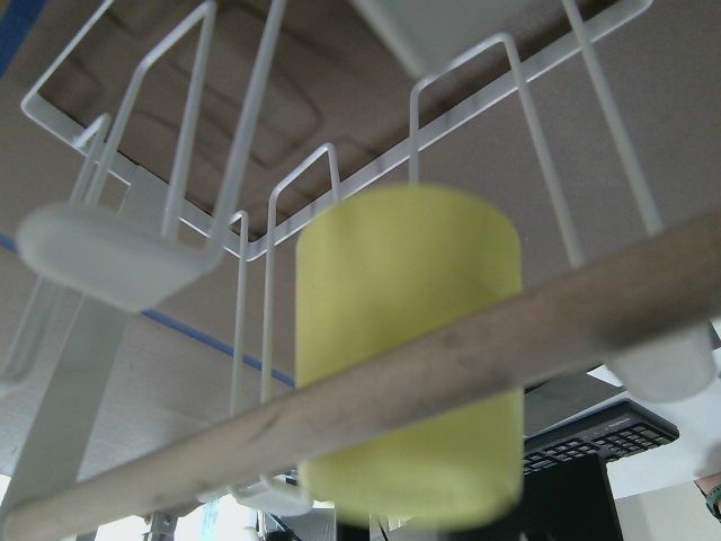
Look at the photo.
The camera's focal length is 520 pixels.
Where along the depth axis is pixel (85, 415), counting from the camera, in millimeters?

188

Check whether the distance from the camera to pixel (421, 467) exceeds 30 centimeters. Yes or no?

no

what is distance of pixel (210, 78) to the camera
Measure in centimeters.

22.5

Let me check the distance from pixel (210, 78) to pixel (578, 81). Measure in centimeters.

16.1

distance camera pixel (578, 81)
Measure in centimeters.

23.0

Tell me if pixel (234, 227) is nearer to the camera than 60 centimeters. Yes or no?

yes

